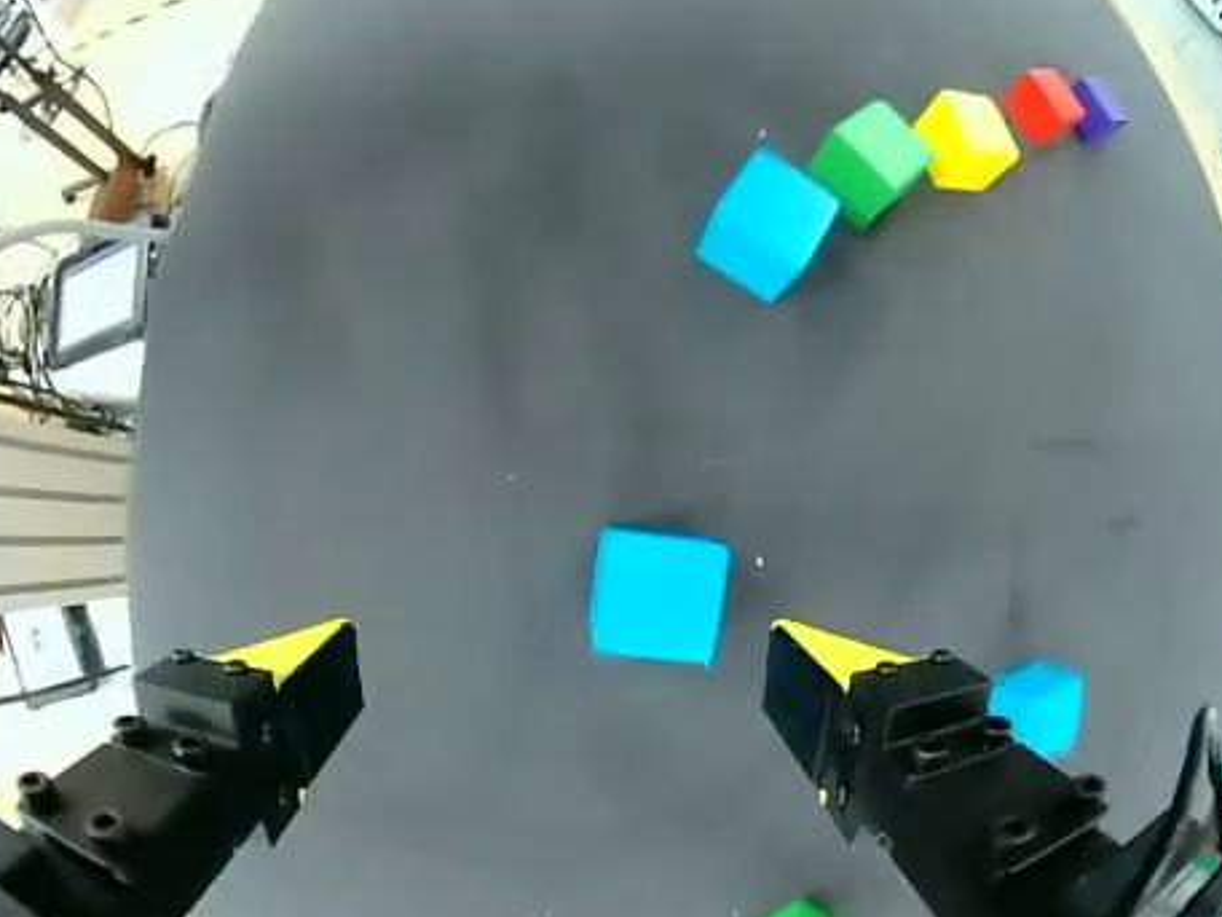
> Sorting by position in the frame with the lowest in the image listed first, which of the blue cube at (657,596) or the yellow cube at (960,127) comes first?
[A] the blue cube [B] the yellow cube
[A] the blue cube
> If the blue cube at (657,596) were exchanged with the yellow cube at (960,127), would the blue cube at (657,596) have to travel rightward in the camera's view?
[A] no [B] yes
[B] yes
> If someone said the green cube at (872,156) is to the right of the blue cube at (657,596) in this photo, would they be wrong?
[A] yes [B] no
[B] no
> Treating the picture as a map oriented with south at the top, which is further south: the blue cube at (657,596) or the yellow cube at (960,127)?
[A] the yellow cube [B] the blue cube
[A] the yellow cube
